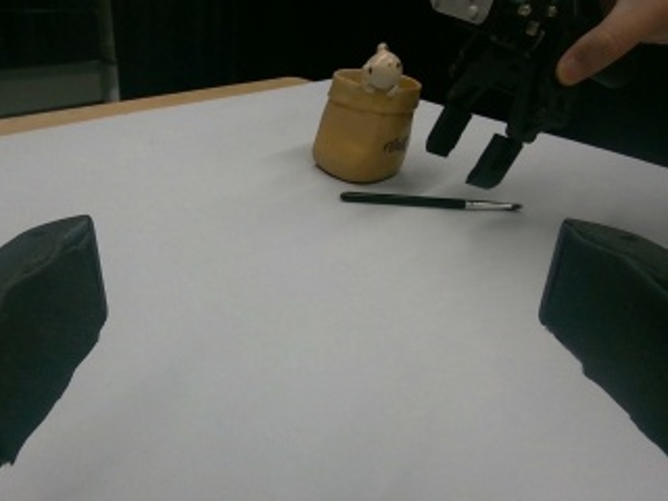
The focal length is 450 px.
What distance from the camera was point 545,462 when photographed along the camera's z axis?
0.185 meters

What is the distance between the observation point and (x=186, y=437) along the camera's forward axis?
0.164m

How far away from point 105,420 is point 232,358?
0.189 ft

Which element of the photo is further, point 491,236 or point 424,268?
point 491,236

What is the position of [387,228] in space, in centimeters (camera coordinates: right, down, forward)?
(3.7, -1.6, 32.6)

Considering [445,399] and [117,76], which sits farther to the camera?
[117,76]

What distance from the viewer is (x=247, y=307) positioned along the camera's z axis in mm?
231

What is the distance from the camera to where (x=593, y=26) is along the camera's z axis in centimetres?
29.0

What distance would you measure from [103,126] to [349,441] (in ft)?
1.215

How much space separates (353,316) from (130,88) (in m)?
2.181

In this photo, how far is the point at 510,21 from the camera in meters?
0.308

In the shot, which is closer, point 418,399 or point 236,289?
point 418,399

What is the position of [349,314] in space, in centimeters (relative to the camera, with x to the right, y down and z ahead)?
(0.8, 3.4, 24.1)

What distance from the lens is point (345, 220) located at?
0.328 meters

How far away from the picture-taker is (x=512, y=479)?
0.578ft

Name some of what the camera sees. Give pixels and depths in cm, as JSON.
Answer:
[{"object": "tan pouch-shaped holder", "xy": [368, 126], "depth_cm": 36.1}]

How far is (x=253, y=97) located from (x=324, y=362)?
17.35 inches

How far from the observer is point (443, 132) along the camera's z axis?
380 millimetres
